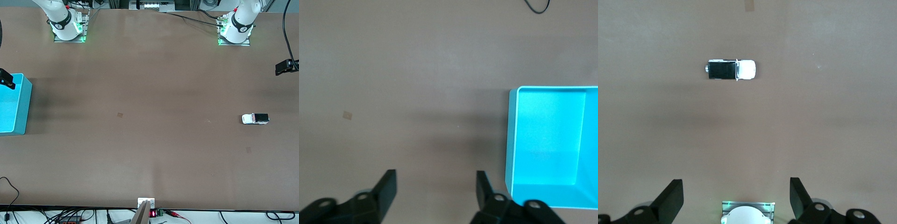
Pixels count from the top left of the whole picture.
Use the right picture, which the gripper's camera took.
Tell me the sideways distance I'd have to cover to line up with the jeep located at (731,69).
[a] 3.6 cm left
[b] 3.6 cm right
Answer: [a]
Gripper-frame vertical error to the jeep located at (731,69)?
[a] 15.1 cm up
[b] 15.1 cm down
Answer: [a]
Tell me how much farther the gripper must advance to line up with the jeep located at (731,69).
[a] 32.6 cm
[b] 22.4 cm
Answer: [a]
